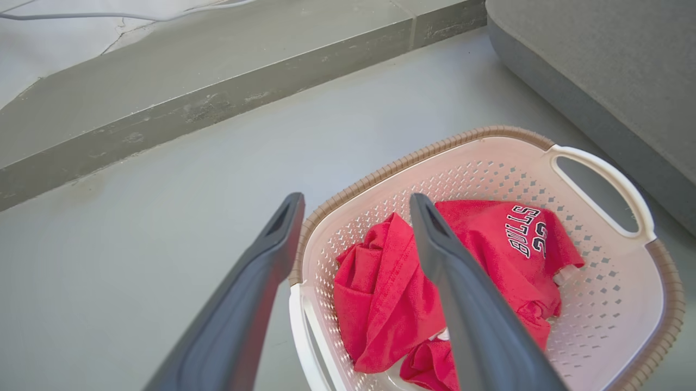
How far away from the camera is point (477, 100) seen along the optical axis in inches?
18.99

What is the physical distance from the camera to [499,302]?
6.2 cm

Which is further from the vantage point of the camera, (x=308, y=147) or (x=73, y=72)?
(x=73, y=72)

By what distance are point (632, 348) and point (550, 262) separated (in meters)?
0.11

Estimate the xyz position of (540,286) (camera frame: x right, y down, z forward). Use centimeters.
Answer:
(20.2, 10.5, 26.9)

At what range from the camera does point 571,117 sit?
1.284ft

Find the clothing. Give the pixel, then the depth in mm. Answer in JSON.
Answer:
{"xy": [381, 303], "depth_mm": 233}

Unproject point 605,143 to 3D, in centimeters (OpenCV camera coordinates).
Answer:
(36.5, -6.1, 35.8)

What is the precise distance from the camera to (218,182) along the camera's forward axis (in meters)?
0.43

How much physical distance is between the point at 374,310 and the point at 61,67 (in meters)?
0.78

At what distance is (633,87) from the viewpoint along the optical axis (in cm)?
28.4

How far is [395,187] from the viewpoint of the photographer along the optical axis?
27.8 cm

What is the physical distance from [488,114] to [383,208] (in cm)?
30.9

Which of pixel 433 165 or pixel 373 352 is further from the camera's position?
pixel 433 165

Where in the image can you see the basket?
(665, 282)

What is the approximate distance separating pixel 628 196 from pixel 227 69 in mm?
556

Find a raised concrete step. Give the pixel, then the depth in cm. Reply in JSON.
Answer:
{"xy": [162, 108], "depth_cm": 43.4}

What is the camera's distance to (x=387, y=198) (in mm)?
288

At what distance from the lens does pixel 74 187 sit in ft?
1.48
